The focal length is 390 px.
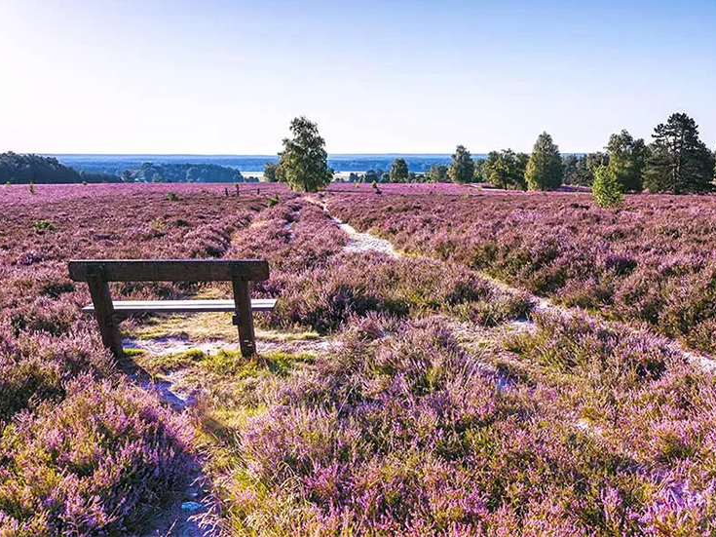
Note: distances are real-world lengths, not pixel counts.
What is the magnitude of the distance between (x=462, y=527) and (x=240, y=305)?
3.60m

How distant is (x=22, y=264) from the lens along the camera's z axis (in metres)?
10.9

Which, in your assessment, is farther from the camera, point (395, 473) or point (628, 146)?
point (628, 146)

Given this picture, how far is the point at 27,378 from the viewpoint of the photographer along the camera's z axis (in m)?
3.94

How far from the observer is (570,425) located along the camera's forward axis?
3.22 m

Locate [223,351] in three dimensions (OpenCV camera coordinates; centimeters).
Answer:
(-186, 114, 538)

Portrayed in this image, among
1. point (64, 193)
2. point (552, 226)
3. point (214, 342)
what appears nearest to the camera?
point (214, 342)

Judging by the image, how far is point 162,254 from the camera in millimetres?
11330

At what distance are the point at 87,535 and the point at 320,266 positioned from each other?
7.66 meters

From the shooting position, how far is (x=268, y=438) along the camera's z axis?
3046mm

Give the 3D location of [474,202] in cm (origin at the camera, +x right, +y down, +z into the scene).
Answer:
(873, -495, 2907)

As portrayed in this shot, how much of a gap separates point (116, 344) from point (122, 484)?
293 cm

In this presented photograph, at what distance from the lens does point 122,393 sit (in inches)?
144

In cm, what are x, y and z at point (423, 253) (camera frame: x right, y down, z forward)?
(203, -46, 1211)

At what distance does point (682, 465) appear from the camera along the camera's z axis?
2.77 m

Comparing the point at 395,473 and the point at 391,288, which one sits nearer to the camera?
the point at 395,473

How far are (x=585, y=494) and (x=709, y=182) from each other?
216 feet

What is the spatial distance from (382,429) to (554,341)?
9.76 feet

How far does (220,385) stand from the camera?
4.49 m

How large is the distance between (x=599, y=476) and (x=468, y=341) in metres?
3.03

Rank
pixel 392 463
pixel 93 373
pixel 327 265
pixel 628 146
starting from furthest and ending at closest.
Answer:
pixel 628 146 → pixel 327 265 → pixel 93 373 → pixel 392 463

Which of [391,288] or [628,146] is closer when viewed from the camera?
[391,288]

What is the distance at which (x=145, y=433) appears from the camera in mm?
3137
